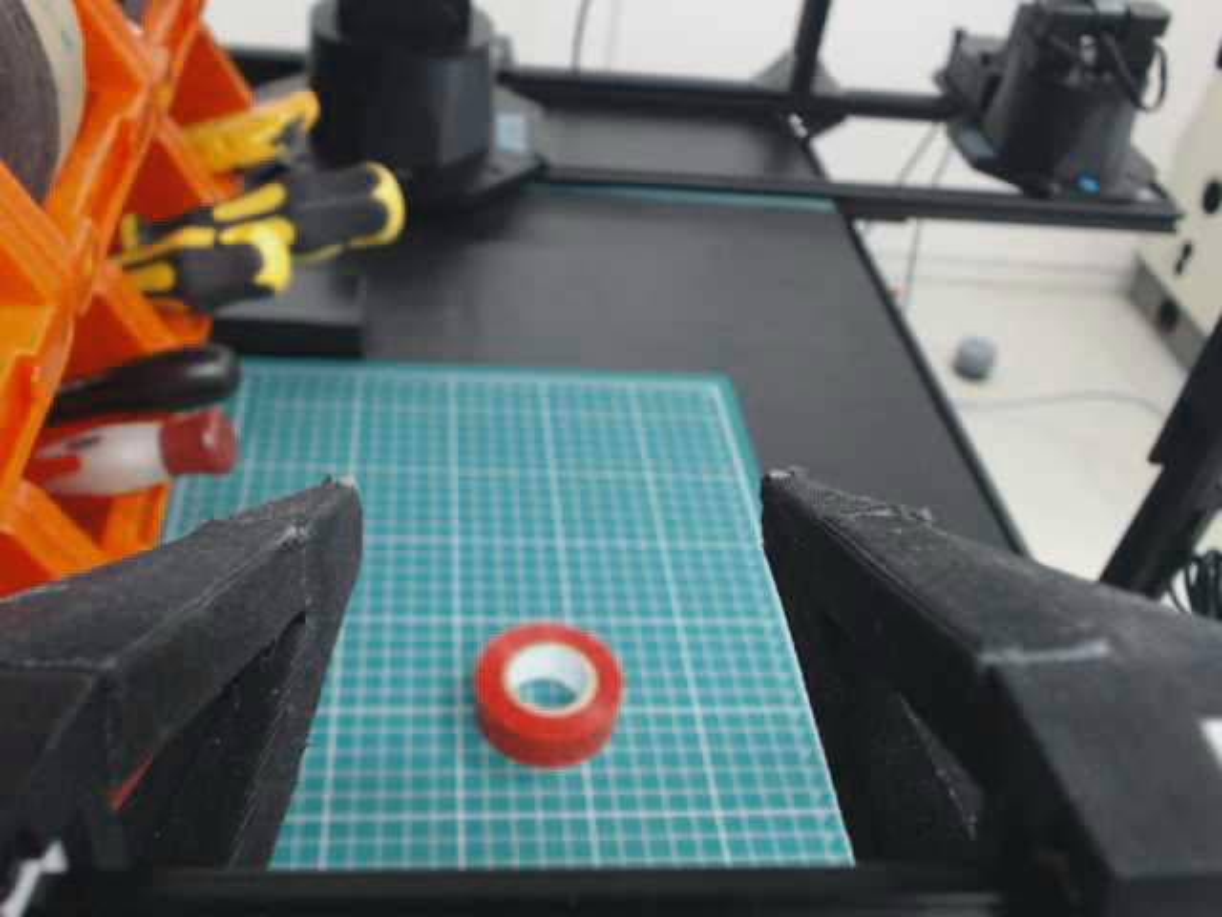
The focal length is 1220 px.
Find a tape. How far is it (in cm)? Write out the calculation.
Pixel: (541, 736)
Edge pixels: (476, 696), (621, 696)
Span in pixels = 621 - 476 = 145 px
Real span: about 5.8 cm
Distance from the camera = focal length * real span / span in pixels = 1220 * 5.8 / 145 = 48.8 cm
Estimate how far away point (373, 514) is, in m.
0.580
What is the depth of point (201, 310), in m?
0.416
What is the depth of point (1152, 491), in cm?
50.2
